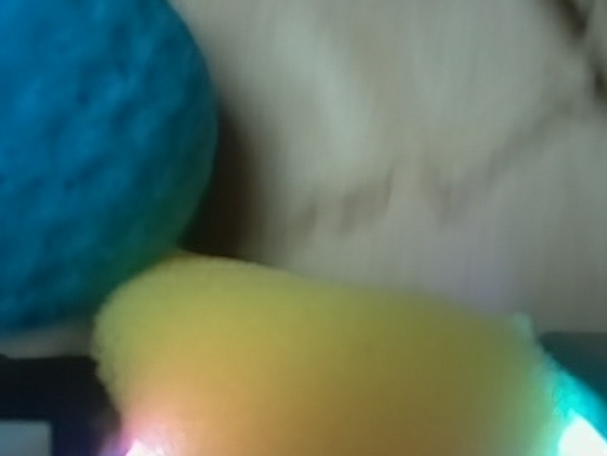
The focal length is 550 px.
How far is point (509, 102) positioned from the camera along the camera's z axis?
0.07m

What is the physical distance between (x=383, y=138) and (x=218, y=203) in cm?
2.3

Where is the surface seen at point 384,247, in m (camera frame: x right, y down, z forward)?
(0.010, 0.002, 0.069)

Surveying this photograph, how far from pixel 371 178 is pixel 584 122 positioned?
1.13 inches

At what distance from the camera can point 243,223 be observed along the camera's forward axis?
0.07 m

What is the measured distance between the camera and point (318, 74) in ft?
0.23

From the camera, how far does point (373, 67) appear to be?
0.232 feet

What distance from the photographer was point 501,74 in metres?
0.07

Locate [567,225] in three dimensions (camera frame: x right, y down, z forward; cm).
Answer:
(3.3, 0.0, 6.7)

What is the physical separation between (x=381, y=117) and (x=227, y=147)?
0.02 meters

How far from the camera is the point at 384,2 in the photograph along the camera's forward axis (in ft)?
0.23

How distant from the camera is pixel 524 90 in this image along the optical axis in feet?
0.23

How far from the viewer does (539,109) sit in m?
0.07

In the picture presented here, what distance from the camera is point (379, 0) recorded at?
0.07m

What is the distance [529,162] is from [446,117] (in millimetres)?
12

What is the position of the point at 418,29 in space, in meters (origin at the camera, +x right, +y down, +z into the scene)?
(0.015, -0.026, 0.071)

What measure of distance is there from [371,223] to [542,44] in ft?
0.11

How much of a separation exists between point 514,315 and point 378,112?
0.101 ft
